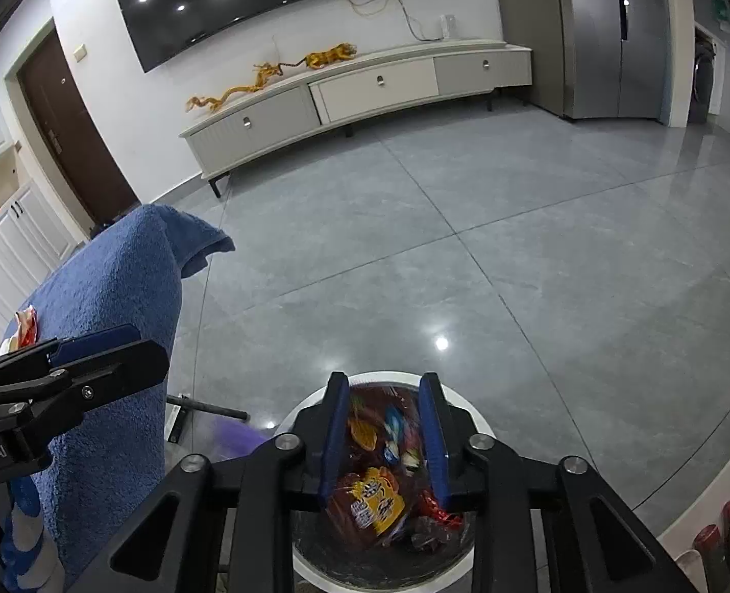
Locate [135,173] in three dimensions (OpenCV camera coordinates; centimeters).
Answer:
(-141.3, -75.3, 143.8)

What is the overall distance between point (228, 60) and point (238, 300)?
1284 millimetres

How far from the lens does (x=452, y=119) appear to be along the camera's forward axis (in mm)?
1387

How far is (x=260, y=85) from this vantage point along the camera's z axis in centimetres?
123.0

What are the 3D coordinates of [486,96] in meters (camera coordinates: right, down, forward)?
(0.648, -1.103, 1.380)

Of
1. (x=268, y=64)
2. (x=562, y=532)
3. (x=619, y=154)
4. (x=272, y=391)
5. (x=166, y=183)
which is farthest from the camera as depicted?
(x=166, y=183)

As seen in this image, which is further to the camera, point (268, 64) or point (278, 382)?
point (268, 64)

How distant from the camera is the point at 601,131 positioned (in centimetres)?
109.0

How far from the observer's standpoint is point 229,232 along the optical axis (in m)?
1.157

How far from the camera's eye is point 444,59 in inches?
45.51

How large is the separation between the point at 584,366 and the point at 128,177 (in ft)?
7.527

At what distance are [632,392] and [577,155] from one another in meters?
0.995

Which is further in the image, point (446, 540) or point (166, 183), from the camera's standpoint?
point (166, 183)

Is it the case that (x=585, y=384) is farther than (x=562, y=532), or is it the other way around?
(x=585, y=384)

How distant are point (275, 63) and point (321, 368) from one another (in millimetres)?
1498

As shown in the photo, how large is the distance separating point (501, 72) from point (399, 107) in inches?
23.42

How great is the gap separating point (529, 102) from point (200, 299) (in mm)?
1926

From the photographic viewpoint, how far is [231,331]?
0.799 m

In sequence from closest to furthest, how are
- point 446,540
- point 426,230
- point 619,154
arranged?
point 446,540
point 426,230
point 619,154

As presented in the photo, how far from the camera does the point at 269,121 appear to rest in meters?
1.242

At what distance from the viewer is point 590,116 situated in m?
1.121

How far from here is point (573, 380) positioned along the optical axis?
1.602ft

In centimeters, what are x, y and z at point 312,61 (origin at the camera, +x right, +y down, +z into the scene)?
(-27.0, -112.1, 118.4)
